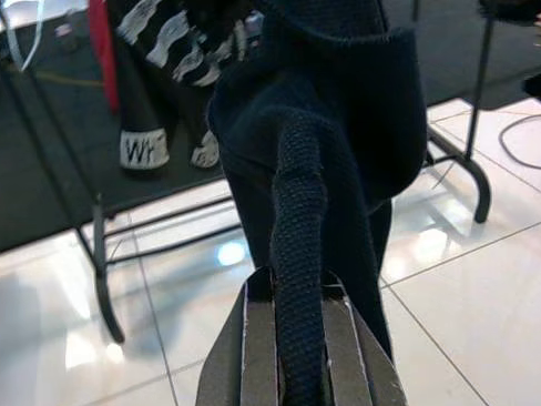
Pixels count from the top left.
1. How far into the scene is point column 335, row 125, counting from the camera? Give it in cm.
10.9 centimetres
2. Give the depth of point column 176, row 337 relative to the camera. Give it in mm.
964 millimetres
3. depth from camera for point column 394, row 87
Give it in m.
0.123 metres
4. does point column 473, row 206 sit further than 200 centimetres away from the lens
no
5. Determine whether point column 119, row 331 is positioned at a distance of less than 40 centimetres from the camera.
no
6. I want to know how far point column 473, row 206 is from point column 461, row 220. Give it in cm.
5.9 centimetres
